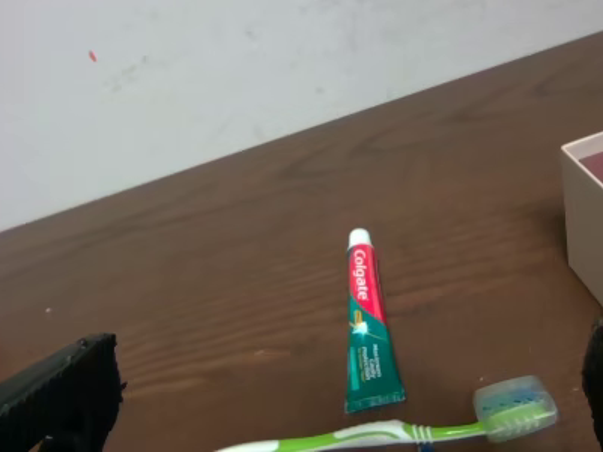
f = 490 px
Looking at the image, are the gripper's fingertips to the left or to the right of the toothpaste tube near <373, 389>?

left

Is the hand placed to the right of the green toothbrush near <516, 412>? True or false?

false

